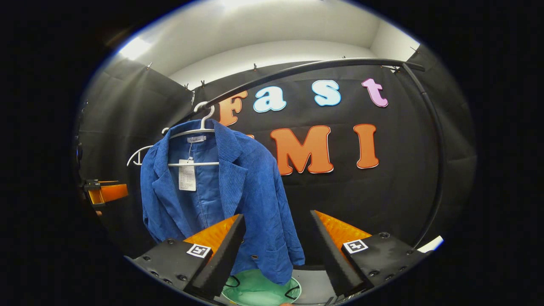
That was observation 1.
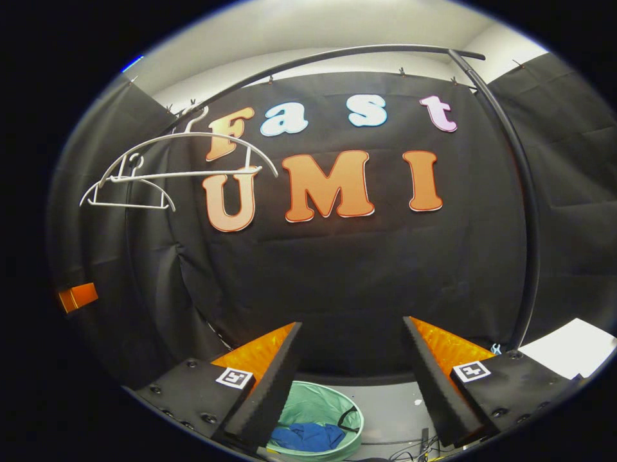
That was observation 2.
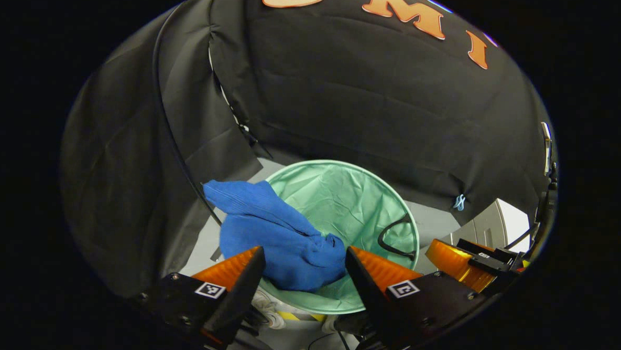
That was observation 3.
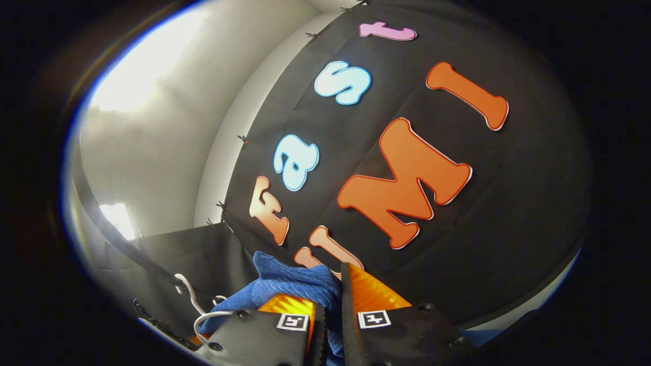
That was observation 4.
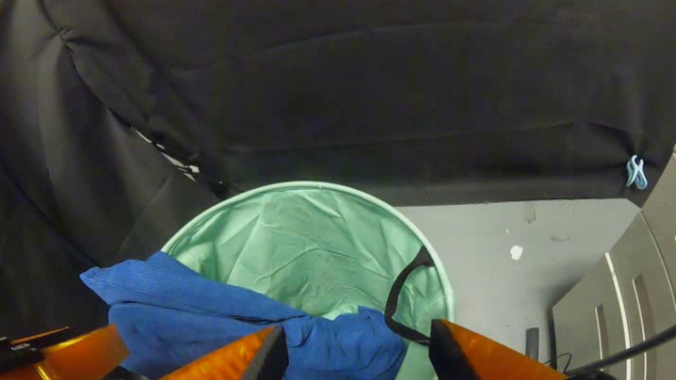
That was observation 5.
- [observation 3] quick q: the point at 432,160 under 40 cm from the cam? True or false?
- false
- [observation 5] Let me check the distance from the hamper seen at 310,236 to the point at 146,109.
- My estimate is 73.5 cm.
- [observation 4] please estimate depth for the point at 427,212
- Maybe 47.6 cm.
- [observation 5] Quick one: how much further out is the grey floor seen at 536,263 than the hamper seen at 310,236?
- It's 36.4 cm farther away.
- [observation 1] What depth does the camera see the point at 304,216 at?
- The camera is 81.0 cm from the point at 304,216.
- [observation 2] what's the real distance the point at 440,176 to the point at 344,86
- Roughly 79.6 cm in a straight line.
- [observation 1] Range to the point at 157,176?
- That's 26.2 cm.
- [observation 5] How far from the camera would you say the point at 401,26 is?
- I'd say 59.4 cm.
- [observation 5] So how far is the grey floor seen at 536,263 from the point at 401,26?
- It's about 98.7 cm.
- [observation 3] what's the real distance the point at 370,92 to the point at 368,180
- Around 42.8 cm.
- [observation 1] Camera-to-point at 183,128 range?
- 31.2 cm or so.
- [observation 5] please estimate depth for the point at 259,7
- Looks like 55.8 cm.
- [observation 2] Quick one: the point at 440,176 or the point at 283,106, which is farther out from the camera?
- The point at 283,106.
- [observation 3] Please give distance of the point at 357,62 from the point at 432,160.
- I get 64.4 cm.
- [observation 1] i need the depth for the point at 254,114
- Approximately 90.9 cm.
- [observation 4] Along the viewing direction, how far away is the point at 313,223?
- The depth is 68.3 cm.
